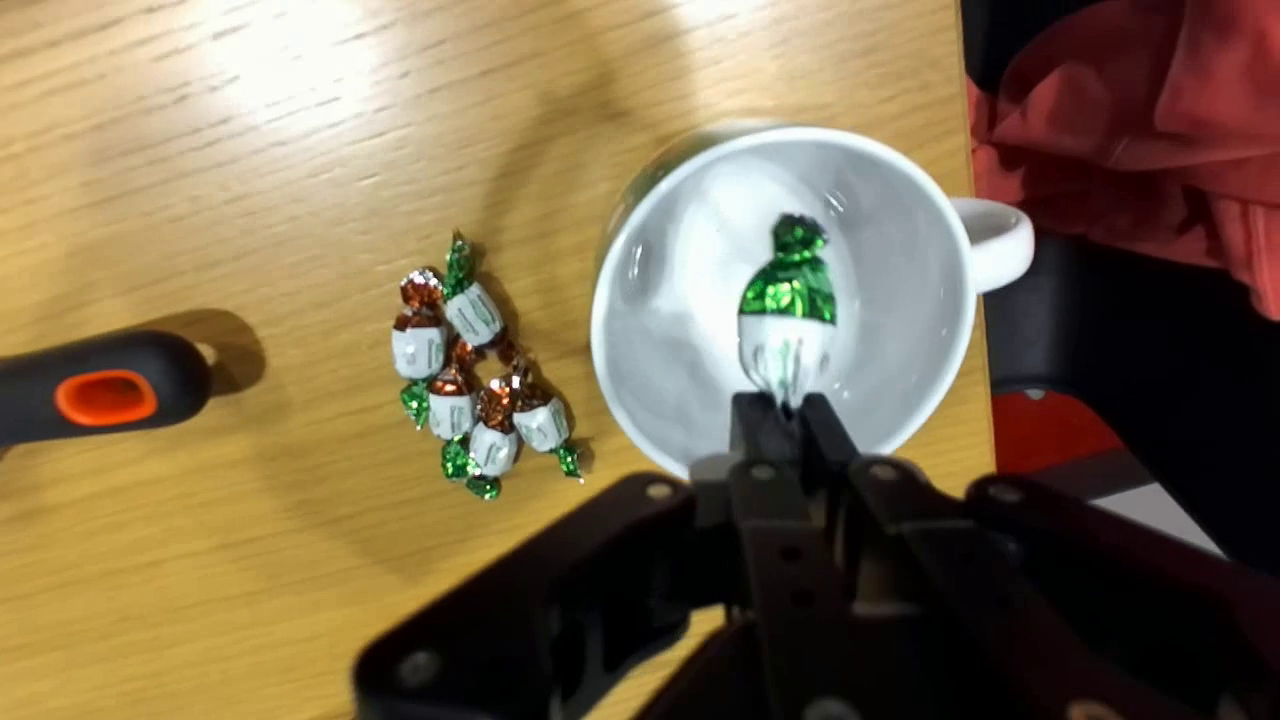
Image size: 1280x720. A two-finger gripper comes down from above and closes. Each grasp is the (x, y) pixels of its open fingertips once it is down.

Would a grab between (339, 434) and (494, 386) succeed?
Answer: No

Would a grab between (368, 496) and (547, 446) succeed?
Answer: No

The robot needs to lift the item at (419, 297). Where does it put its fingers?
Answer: [[370, 369], [530, 296]]

